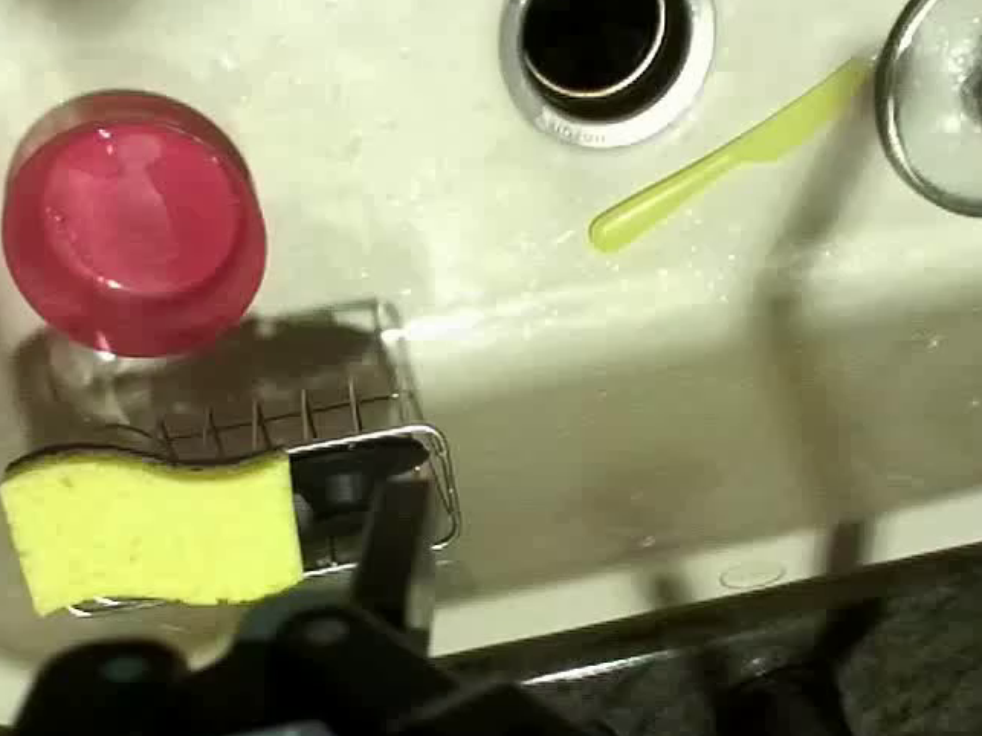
<question>If this photo were mirrored left to right, would the pink bowl at (132, 223) end up on the right half?</question>
<answer>yes</answer>
<question>From the viewpoint of someone looking back toward the camera, is the sponge on their right or left?</question>
<answer>right</answer>
<question>To make the centring error on the sponge worse, should the camera be rotated left or right?</question>
<answer>right</answer>
